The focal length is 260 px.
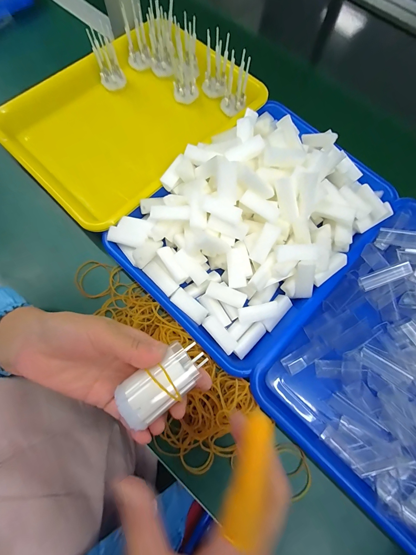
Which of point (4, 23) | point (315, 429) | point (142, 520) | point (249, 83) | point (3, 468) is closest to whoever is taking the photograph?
point (142, 520)

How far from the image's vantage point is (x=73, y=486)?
21.6 centimetres

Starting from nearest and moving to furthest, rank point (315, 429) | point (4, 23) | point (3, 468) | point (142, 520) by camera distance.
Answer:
point (142, 520) < point (3, 468) < point (315, 429) < point (4, 23)

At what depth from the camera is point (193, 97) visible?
0.40 metres

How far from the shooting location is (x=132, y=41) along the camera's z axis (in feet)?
1.35

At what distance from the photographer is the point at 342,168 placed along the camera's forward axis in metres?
0.34

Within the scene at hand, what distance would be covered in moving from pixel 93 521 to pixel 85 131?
51.0 centimetres

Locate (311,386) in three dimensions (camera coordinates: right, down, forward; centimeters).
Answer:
(11.9, 12.5, 29.6)

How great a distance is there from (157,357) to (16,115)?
0.42 meters

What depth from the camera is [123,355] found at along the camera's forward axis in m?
0.20

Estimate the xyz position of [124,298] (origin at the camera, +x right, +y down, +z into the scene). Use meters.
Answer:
(-0.103, 0.026, 0.318)

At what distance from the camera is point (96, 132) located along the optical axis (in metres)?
0.44

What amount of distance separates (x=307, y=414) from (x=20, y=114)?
55.3cm

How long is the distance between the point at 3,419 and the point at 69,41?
0.65 m

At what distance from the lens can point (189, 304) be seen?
0.30m

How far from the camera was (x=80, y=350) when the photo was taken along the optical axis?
20.0 centimetres

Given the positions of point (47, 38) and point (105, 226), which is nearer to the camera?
point (105, 226)

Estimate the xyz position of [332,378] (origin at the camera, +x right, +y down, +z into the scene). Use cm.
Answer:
(14.1, 11.4, 29.0)

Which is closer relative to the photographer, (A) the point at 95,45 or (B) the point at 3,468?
(B) the point at 3,468

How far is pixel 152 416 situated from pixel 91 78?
1.592 feet

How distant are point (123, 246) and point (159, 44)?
0.34 m

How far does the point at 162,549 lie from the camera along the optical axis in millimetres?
144

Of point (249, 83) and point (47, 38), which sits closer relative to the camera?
point (249, 83)
